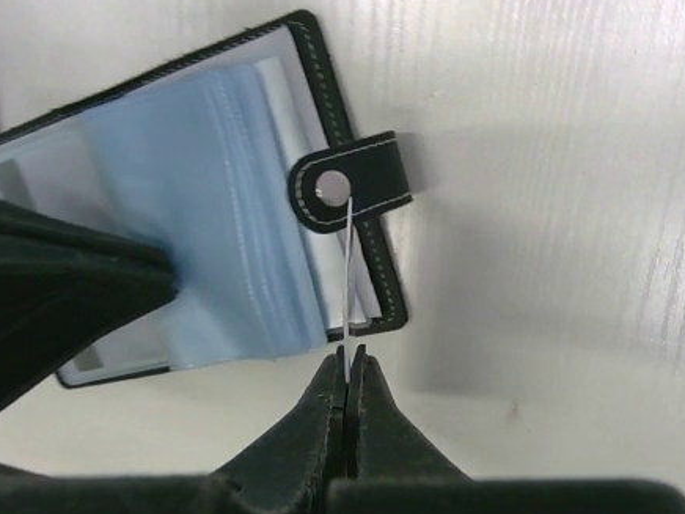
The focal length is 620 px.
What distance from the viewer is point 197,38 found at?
0.206 metres

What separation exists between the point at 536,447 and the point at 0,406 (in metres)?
0.171

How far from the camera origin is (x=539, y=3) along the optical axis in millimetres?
169

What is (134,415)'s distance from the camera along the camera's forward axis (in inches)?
10.31

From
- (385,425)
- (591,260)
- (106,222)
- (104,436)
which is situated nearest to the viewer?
(385,425)

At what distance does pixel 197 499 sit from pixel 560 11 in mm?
169

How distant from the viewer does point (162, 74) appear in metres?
0.212

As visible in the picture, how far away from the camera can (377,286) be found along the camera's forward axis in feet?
0.671

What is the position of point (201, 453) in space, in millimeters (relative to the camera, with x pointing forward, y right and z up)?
(255, -58, -81)

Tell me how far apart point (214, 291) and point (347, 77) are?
0.085 meters

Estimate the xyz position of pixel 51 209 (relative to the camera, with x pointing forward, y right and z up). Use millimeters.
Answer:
(238, -109, 17)

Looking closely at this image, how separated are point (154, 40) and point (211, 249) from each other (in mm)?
72

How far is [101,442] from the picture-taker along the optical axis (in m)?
0.273

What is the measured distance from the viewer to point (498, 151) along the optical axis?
0.599 ft

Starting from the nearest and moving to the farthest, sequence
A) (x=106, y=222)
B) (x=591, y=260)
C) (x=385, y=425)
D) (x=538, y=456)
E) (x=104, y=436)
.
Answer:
1. (x=385, y=425)
2. (x=591, y=260)
3. (x=538, y=456)
4. (x=106, y=222)
5. (x=104, y=436)

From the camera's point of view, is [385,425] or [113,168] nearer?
[385,425]

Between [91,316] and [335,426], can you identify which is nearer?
[335,426]

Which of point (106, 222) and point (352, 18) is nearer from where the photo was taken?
point (352, 18)

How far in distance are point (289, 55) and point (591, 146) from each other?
0.095 metres

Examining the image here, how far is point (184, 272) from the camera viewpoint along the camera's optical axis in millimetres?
219

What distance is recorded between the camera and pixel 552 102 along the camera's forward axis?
0.174 metres

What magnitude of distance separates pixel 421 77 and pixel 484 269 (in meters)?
0.062

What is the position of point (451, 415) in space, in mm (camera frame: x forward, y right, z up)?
(211, 38, -55)
